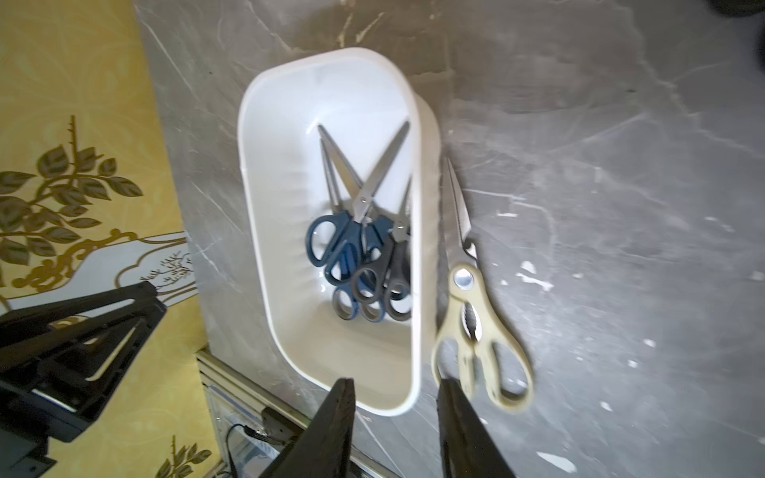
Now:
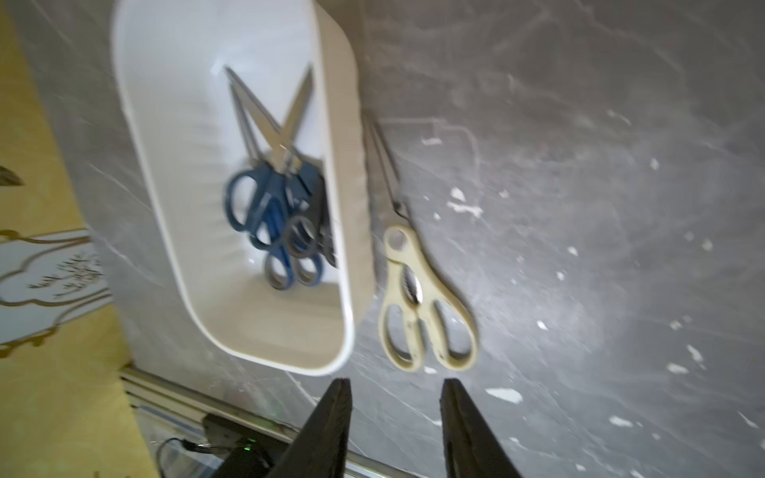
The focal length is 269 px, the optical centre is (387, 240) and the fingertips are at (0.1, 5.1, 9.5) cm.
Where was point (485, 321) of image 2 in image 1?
[545, 387]
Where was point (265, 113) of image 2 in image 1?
[350, 168]
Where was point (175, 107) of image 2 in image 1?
[276, 157]
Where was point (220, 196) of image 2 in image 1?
[303, 234]
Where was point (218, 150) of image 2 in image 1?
[305, 193]
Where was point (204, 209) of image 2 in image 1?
[290, 244]
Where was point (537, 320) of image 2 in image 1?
[601, 400]
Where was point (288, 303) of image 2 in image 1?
[351, 333]
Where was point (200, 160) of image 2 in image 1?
[291, 203]
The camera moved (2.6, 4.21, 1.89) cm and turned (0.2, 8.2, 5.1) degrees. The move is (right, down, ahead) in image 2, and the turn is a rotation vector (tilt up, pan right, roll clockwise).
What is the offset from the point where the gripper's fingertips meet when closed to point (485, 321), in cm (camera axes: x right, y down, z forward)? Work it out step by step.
Match in image 1: (545, 387)
Lens distortion: small, but non-square pixels can throw off triangulation
Depth by eye ≈ 21.3 cm
Right of the camera ≈ 7.7 cm
Down from the camera ≈ 6.0 cm
Offset = (right, down, depth) − fingertips = (7.7, 6.0, 21.3) − (0.1, 5.1, 9.5) = (7.6, 0.9, 11.8) cm
Between the fingers? no
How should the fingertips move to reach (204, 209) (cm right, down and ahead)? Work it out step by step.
Match in image 1: (290, 244)
Lens distortion: small
Without the rotation = (290, 244) rotated by (-0.2, -8.2, -5.1) degrees = (245, 256)
Shift in y = 256 − 209 = 47 px
Pixels from centre = 256 − 240 = 16 px
Depth = (focal length × move down − pixels from centre × move ahead) ÷ shift = (269 × 4.21 − 16 × 1.89) ÷ 47 = (1132.49 − 30.24) ÷ 47 = 1102.25 ÷ 47 = 23.5 cm
Right of the camera ≈ -16.2 cm
Down from the camera ≈ -2.5 cm
Offset = (right, down, depth) − fingertips = (-16.2, -2.5, 23.5) − (0.1, 5.1, 9.5) = (-16.3, -7.6, 14.0) cm
Between the fingers? no
